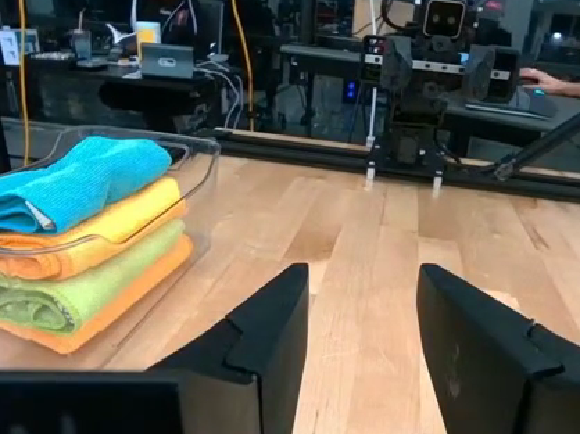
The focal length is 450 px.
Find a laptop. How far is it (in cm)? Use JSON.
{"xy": [165, 63], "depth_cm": 217.6}
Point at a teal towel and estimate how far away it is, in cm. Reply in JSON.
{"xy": [36, 201], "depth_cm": 28.3}
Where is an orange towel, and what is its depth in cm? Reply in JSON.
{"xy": [64, 344], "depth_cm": 30.8}
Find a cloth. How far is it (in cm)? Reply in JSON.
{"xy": [135, 217], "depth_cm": 35.5}
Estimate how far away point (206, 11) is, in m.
2.58
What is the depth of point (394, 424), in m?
0.28
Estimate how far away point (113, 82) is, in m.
2.22
